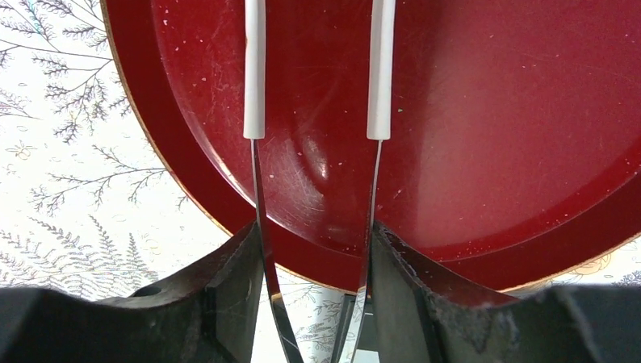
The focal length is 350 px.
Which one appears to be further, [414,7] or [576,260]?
[576,260]

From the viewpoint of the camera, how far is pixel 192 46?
17.4 cm

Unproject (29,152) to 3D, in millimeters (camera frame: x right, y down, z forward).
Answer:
(-176, -17, 207)

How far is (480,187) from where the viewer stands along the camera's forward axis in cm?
20.3

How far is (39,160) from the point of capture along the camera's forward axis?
20.9 cm

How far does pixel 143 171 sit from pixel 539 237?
0.247 metres

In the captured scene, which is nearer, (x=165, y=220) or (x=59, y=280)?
(x=165, y=220)

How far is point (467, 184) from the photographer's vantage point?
202mm

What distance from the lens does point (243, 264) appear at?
0.103 meters

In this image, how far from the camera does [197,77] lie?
0.593 ft

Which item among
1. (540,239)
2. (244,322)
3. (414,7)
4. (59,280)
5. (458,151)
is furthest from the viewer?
(59,280)

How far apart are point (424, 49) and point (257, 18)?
8.2 cm

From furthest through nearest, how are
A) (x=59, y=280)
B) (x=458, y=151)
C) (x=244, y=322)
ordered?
(x=59, y=280) → (x=458, y=151) → (x=244, y=322)

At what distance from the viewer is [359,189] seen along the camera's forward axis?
206 mm

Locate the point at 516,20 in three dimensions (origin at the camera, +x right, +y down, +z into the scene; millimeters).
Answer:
(92, -76, 163)

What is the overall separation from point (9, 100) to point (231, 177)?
0.131m

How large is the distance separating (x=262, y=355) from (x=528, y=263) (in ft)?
0.685

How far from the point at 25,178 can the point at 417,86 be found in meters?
0.243

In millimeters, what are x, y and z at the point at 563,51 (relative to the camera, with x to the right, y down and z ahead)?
(117, -63, 169)

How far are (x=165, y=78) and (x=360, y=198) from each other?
4.95 inches

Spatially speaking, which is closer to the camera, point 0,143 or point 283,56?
point 283,56

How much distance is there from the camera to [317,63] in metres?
0.176

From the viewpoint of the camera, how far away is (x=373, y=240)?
127mm
